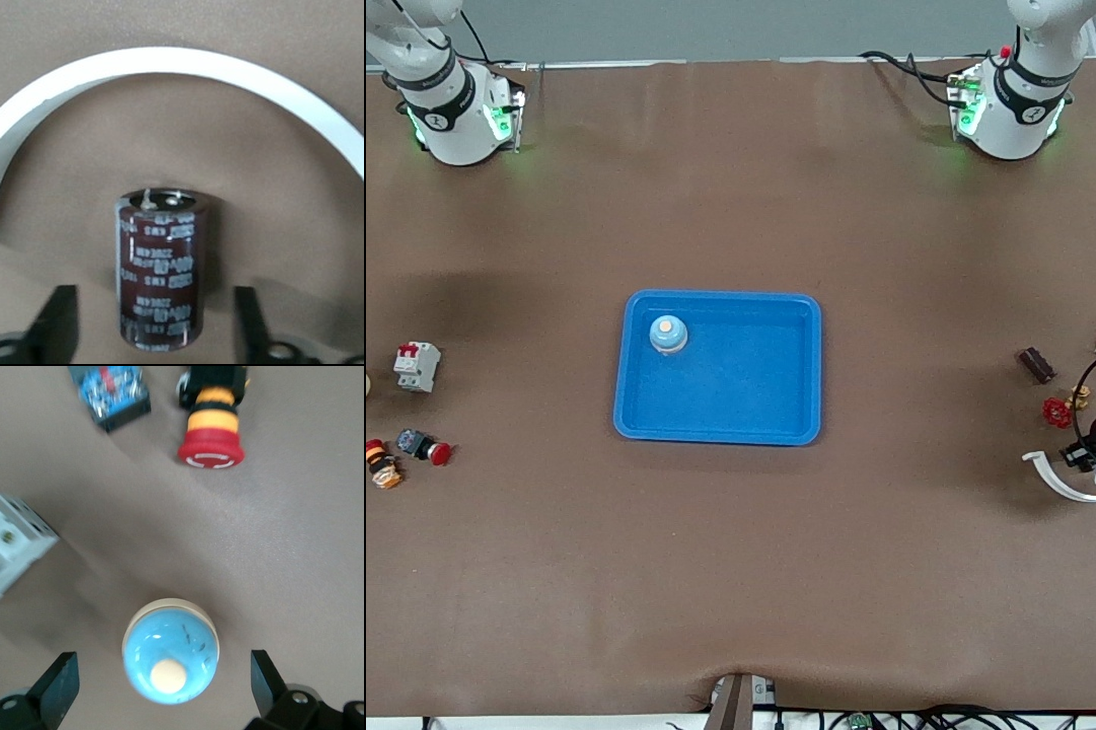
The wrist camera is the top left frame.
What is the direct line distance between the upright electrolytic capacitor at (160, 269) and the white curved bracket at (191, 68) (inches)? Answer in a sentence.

Taking depth into account, the upright electrolytic capacitor at (160, 269) and the white curved bracket at (191, 68) are 2.4in apart.

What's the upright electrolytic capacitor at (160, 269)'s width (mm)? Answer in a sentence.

Measured across, the upright electrolytic capacitor at (160, 269) comes to 27mm.

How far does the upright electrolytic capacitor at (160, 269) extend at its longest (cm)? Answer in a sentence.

Taking its longest dimension, the upright electrolytic capacitor at (160, 269) measures about 5.2cm.

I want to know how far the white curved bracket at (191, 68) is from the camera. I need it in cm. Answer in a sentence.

From the lens, the white curved bracket at (191, 68) is about 13.2cm away.

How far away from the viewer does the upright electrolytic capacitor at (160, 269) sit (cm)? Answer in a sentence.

From where the picture was taken, the upright electrolytic capacitor at (160, 269) is about 14.0cm away.

